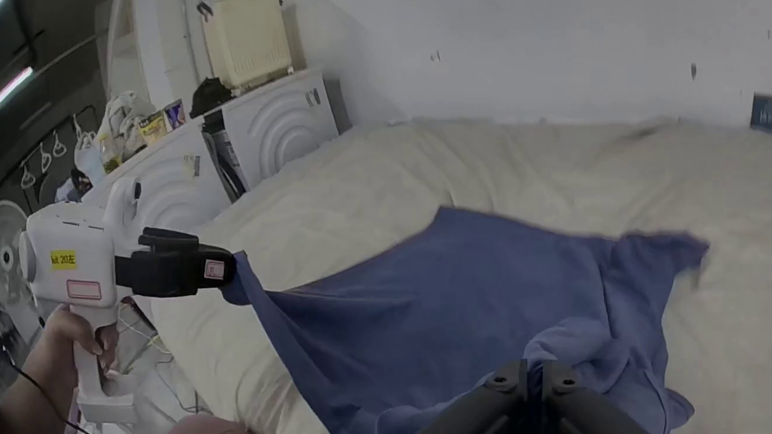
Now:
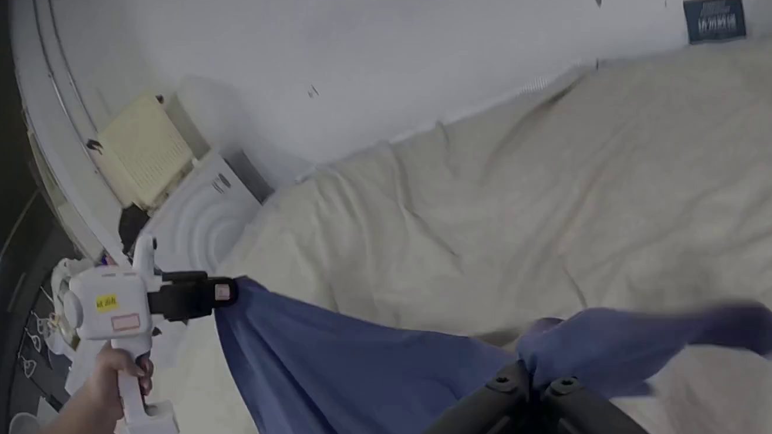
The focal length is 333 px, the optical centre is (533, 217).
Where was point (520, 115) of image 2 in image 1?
[616, 135]
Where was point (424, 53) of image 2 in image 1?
[546, 63]
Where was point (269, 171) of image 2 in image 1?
[357, 108]
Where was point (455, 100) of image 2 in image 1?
[556, 109]
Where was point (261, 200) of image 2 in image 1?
[342, 129]
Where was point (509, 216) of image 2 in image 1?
[611, 191]
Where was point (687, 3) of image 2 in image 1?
[757, 96]
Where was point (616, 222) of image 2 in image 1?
[685, 211]
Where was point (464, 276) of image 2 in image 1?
[576, 215]
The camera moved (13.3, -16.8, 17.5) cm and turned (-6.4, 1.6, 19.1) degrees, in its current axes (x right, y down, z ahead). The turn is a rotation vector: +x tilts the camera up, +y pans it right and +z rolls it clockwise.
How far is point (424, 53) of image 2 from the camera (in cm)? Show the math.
Match in image 1: (546, 63)
Lens distortion: too large to triangulate
Depth ≈ 87.5 cm
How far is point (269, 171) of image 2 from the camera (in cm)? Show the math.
Match in image 1: (357, 108)
Lens distortion: too large to triangulate
Depth ≈ 125.1 cm
